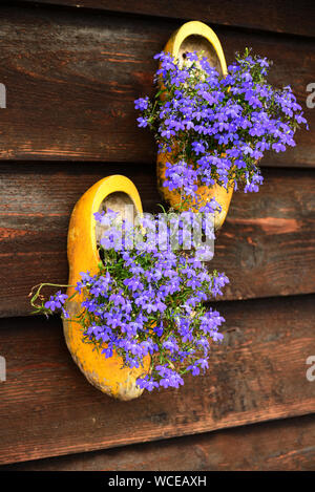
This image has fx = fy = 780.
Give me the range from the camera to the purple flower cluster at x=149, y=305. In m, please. 0.901 meters.
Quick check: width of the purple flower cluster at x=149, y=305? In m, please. 0.158 meters.
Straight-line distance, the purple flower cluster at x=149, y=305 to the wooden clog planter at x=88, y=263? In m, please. 0.107 meters.
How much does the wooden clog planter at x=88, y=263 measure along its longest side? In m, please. 0.259 meters.
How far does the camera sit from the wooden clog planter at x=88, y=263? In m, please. 0.960 meters.
